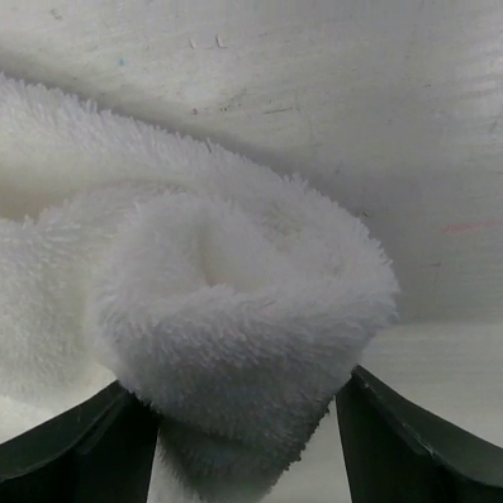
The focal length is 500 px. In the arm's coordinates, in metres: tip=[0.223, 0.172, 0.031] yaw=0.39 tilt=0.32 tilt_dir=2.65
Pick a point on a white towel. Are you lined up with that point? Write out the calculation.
White towel: at (42, 246)
Where the gripper would land: (248, 372)
Error right in the picture ≈ -0.049 m
Error up in the picture ≈ 0.045 m
Picture right, in the arm's axes = (cos(yaw), sin(yaw)) = (cos(0.39), sin(0.39)) = (0.925, 0.380)
Picture up, in the arm's axes = (-sin(yaw), cos(yaw)) = (-0.380, 0.925)
Move = error right * picture right + error up * picture up = -0.049 * (0.925, 0.380) + 0.045 * (-0.380, 0.925) = (-0.062, 0.023) m
Target = tip + move = (0.223, 0.172) + (-0.062, 0.023) = (0.161, 0.195) m
Distance to move = sqrt((-0.062)^2 + 0.023^2) = 0.066 m
Lined up (within 0.02 m)? 0.066 >= 0.02, so no
